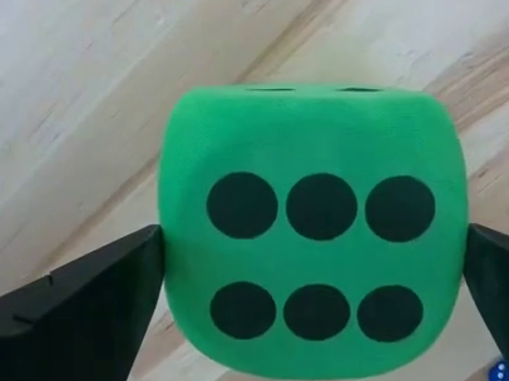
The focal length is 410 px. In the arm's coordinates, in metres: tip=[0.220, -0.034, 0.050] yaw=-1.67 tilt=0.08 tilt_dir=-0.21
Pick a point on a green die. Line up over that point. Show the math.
Green die: at (311, 246)
Spot straight below the gripper: (315, 238)
Offset right in the picture ≈ -0.002 m
Offset up in the picture ≈ 0.003 m
Picture right, in the arm's axes = (cos(yaw), sin(yaw)) = (cos(-1.67), sin(-1.67)) = (-0.099, -0.995)
Picture up, in the arm's axes = (-sin(yaw), cos(yaw)) = (0.995, -0.099)
Move = offset right · picture right + offset up · picture up = -0.002 · (-0.099, -0.995) + 0.003 · (0.995, -0.099) = (0.003, 0.002) m
Goal = tip + move = (0.220, -0.034) + (0.003, 0.002) = (0.223, -0.032) m
Distance to move = √(0.003² + 0.002²) = 0.004 m
Lined up to begin with (within 0.02 m)? 0.004 < 0.02, so yes
